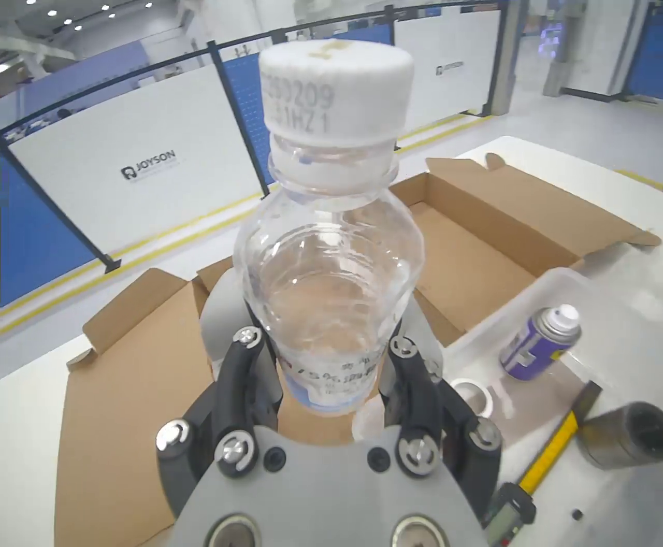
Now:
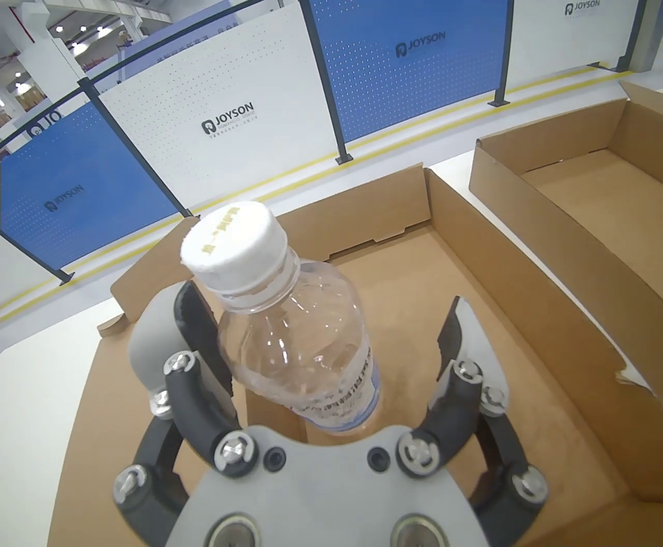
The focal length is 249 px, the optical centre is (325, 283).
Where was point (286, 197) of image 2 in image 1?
[216, 235]
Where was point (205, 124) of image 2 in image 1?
[125, 170]
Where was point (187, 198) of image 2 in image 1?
[105, 244]
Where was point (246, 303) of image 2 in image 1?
moved
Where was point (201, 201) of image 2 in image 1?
[121, 246]
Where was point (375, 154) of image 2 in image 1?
hidden
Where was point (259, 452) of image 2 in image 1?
on the gripper
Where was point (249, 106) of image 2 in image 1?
[171, 154]
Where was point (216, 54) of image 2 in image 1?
[135, 107]
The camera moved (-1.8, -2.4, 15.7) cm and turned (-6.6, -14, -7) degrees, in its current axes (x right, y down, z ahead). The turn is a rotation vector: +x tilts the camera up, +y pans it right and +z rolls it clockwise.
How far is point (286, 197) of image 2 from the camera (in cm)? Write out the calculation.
Same point in image 1: (216, 235)
Lens distortion: small
With the camera's turn undone = (216, 235) rotated by (6.6, 14, 7) degrees = (288, 200)
Shift in y = 200 - 197 = 3 px, too small to triangulate
Estimated depth ≈ 204.8 cm
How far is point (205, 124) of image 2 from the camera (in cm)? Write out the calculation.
Same point in image 1: (125, 170)
Lens distortion: too large to triangulate
Estimated depth ≈ 176.5 cm
